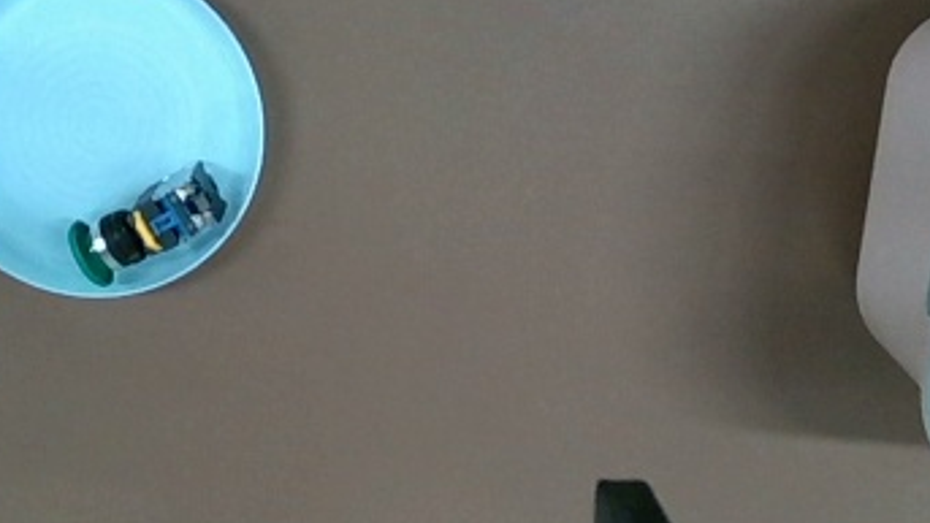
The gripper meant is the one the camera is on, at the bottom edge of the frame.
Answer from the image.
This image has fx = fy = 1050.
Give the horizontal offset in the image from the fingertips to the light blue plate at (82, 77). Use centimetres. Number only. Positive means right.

-13.9

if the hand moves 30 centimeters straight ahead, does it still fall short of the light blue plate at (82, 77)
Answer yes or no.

Yes

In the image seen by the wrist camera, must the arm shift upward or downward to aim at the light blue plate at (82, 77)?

up

